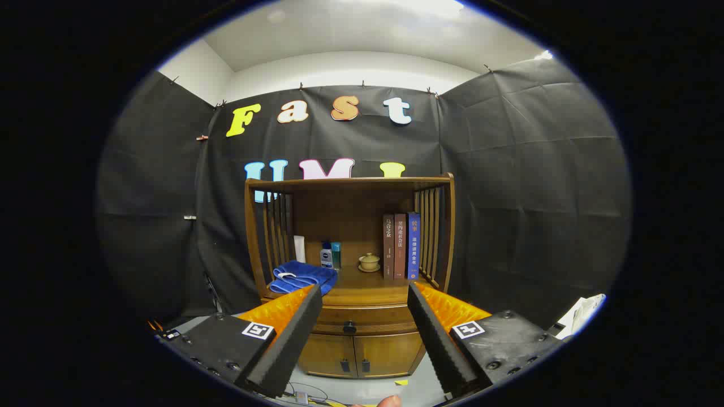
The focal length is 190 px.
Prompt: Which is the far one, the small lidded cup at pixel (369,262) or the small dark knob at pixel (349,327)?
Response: It's the small lidded cup.

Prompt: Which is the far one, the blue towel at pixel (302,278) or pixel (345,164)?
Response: It's pixel (345,164).

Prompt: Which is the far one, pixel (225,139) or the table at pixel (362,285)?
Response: It's pixel (225,139).

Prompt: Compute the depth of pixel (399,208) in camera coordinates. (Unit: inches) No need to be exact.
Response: I'd estimate 32 inches.

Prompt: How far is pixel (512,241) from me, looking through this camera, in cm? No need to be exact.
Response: The depth is 73 centimeters.

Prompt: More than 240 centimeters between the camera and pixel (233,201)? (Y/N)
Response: N

